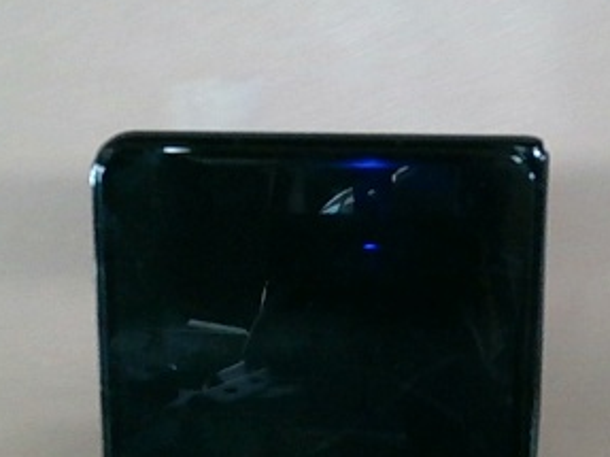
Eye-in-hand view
The distance from the long thin black slab phone at column 322, row 419 to the spot at pixel column 230, row 52 is 4.7 inches.
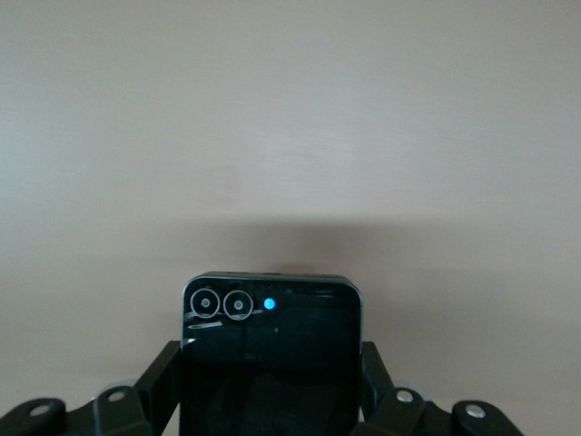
The distance from the squarish black phone at column 270, row 354 to the spot at pixel column 287, row 360 is 0.3 inches.
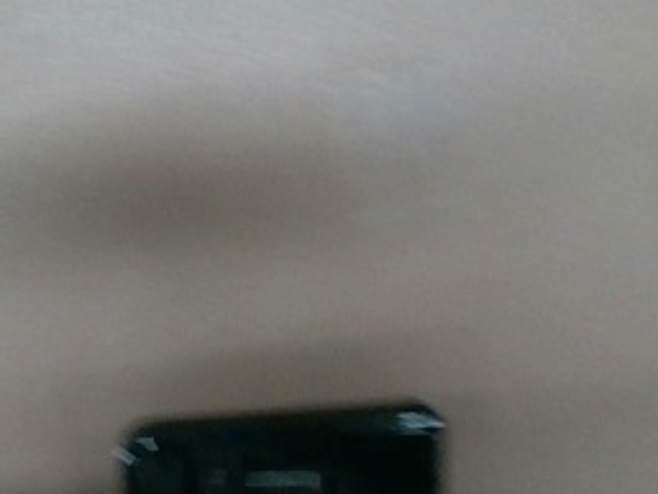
The distance from the spot at pixel column 162, row 267 to the spot at pixel column 572, row 403 is 3.9 inches.
